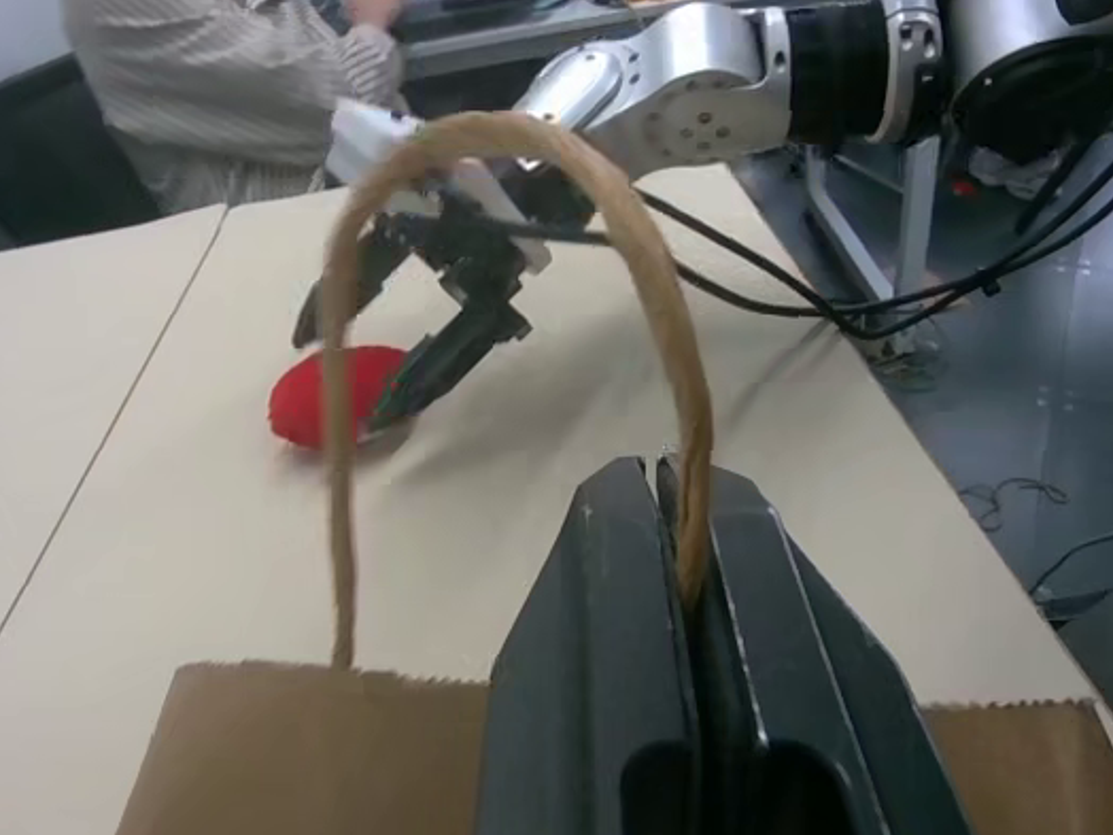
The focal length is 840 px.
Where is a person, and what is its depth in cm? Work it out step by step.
Pixel: (200, 56)
Endpoints: (77, 60), (402, 60)
Size in pixels = 402 − 77 = 325 px
Real size ≈ 37.4 cm
Distance = focal length × real size ÷ size in pixels = 840 × 37.4 ÷ 325 = 96.7 cm
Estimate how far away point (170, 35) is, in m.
0.904
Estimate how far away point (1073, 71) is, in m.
0.311
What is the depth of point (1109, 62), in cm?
30.8
